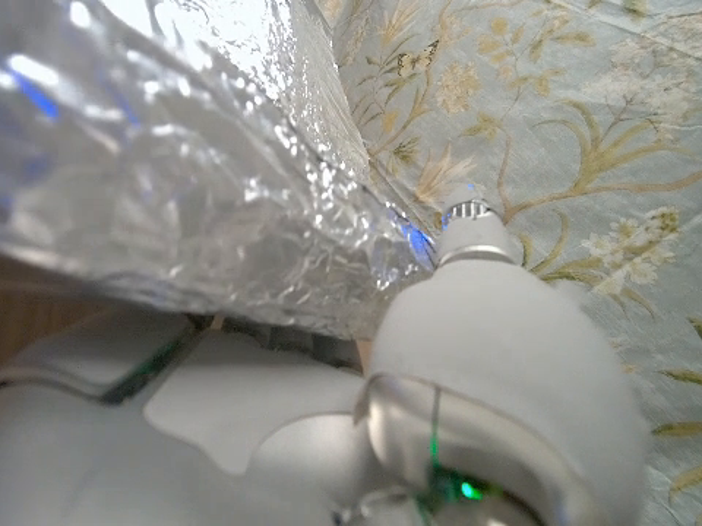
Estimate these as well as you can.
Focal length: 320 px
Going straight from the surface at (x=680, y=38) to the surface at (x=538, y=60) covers 14 cm.
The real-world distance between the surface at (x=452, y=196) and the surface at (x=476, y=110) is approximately 13 cm.
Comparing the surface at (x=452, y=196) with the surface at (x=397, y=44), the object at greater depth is the surface at (x=397, y=44).
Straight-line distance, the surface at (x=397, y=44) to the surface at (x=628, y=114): 42 cm.
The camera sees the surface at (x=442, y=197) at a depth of 54 cm.
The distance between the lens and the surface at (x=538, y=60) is 50 cm.
